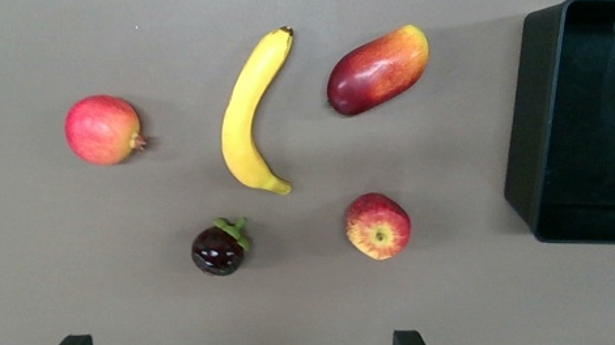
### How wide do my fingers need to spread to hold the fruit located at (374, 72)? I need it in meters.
0.059

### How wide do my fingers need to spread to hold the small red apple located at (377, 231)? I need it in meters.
0.073

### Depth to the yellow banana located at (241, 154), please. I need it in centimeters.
56.5

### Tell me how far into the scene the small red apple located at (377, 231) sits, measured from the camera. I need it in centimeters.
55.0

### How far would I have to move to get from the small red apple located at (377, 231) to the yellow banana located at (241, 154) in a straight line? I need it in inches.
6.7

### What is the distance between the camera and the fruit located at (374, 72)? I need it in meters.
0.517

